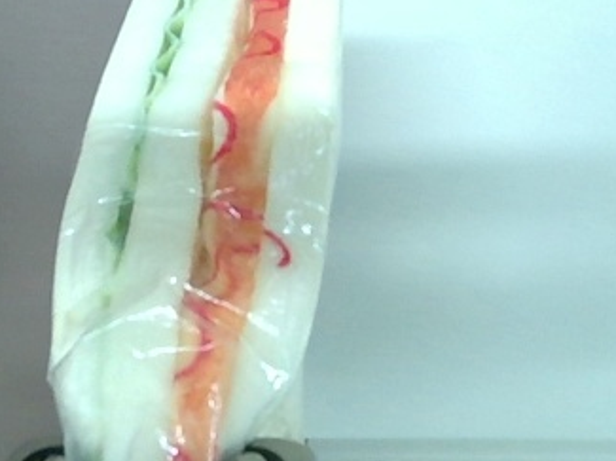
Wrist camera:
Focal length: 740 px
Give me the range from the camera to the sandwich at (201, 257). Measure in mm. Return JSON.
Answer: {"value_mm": 124}
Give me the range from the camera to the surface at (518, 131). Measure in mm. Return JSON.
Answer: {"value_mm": 336}
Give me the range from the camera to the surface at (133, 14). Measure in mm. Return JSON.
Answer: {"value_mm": 149}
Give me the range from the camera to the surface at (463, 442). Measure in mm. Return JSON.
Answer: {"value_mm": 373}
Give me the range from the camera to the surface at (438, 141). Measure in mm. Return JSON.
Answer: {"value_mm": 335}
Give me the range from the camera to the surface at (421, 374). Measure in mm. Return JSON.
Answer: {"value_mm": 363}
